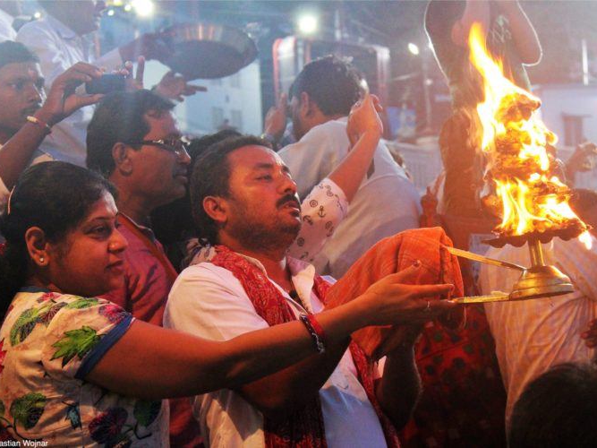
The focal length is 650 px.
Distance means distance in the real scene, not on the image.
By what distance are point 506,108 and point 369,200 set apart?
143cm

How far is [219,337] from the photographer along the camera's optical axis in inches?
85.3

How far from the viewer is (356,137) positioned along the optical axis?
3.49 metres

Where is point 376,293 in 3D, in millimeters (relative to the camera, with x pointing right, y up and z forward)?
(232, -207, 1935)

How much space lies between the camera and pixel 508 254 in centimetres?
339

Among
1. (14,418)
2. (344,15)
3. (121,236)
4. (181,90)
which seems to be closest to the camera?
(14,418)

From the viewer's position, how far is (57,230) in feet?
7.22

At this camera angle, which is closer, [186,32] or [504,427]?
[504,427]

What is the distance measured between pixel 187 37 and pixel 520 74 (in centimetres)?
241

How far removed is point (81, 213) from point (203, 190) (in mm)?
754

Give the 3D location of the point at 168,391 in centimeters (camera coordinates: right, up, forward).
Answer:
(-37, -48, 188)

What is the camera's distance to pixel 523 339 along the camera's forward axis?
333cm

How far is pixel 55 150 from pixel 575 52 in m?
21.8

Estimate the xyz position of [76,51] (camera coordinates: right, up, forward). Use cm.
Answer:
(-166, 129, 491)

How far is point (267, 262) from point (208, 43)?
274 centimetres

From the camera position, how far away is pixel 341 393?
238 centimetres

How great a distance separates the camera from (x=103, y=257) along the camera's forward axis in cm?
224

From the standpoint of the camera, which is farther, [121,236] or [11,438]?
[121,236]

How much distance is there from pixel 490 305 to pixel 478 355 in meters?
0.28

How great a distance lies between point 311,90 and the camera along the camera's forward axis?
4.22 meters

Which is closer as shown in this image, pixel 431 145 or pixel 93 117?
pixel 93 117

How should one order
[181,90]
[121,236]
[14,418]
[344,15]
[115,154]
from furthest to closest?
[344,15], [181,90], [115,154], [121,236], [14,418]

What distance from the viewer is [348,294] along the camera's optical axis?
224 cm
